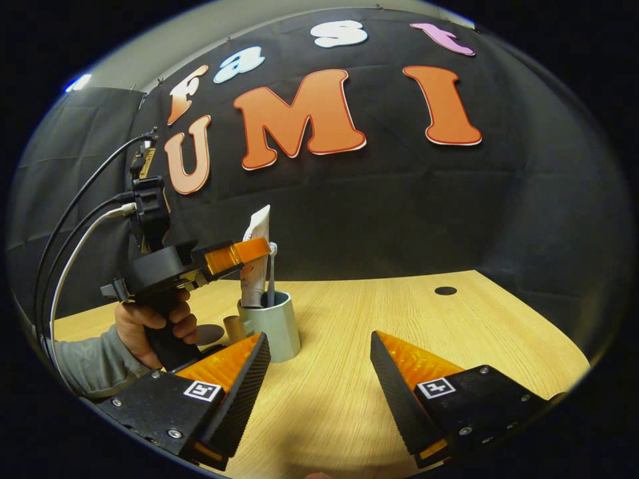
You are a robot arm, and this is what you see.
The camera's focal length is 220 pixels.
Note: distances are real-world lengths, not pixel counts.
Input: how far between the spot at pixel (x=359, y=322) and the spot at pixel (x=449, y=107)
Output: 0.590 m.
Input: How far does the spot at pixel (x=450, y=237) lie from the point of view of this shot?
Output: 0.484 m.
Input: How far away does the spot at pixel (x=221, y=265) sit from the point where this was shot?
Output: 0.182 m.
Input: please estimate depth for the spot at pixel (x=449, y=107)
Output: 0.352 m.
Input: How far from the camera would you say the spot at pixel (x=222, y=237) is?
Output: 0.696 m.
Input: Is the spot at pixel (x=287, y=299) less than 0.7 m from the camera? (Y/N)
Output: Y.
